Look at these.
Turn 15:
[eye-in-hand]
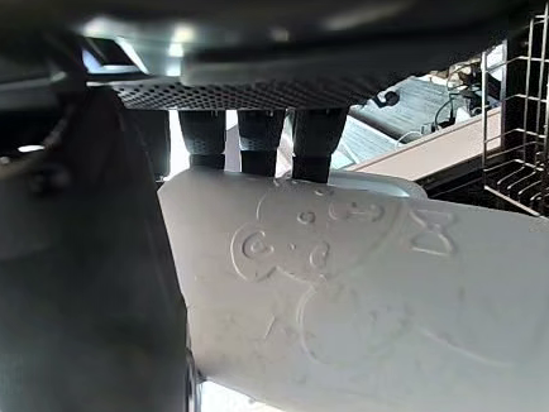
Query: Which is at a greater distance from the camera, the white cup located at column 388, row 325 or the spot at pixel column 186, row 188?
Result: spot at pixel column 186, row 188
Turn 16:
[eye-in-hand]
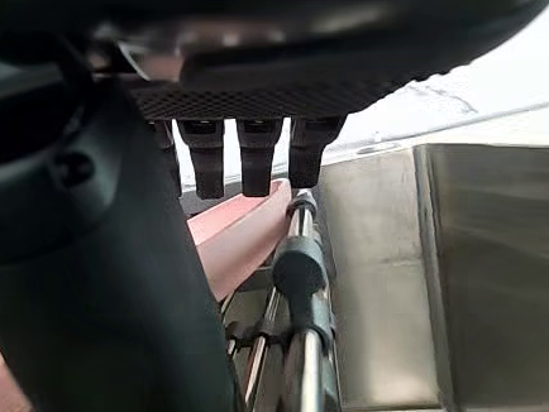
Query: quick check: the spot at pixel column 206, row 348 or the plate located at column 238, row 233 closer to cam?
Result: spot at pixel column 206, row 348
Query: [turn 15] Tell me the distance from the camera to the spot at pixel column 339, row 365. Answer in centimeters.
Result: 7.9
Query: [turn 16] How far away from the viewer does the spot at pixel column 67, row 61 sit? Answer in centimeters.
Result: 4.9
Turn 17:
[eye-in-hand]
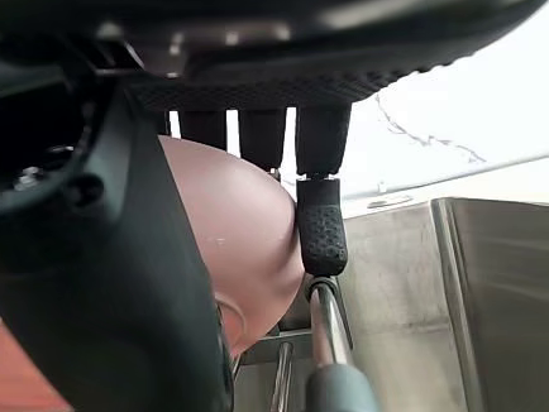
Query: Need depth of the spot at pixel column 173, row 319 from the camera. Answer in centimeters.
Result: 5.8
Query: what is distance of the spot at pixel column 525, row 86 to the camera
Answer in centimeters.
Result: 34.5
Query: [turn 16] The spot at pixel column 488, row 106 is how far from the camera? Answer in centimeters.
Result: 36.7
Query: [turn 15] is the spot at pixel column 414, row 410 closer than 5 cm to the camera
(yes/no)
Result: No.
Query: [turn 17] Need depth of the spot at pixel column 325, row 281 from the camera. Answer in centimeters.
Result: 13.0
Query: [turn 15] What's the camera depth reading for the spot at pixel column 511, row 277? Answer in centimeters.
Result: 7.8
